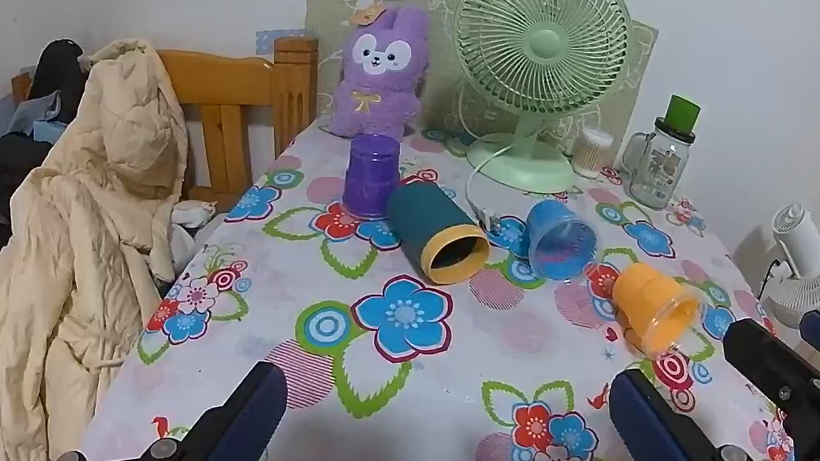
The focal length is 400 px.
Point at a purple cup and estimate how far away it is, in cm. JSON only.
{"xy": [371, 177], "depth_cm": 40.2}
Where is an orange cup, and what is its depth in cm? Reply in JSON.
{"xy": [659, 310], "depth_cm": 30.4}
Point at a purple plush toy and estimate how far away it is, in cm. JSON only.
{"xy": [385, 52], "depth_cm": 52.6}
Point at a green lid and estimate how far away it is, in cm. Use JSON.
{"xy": [681, 113], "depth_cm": 50.4}
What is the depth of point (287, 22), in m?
0.555
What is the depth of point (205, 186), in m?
0.733
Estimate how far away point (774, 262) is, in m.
0.642
